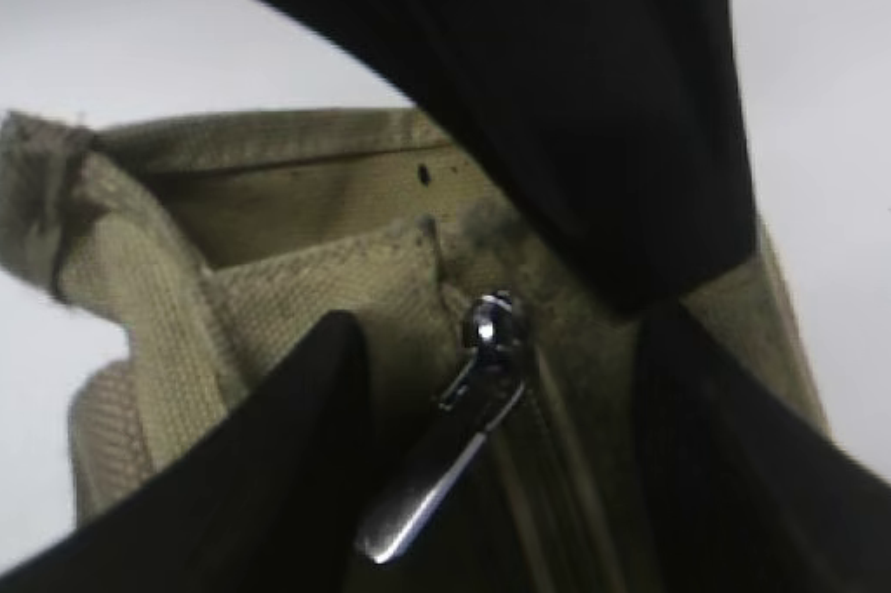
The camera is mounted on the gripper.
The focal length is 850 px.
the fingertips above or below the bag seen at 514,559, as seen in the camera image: Above
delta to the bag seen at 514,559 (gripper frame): Right: 0.1 cm, down: 2.7 cm, back: 0.6 cm
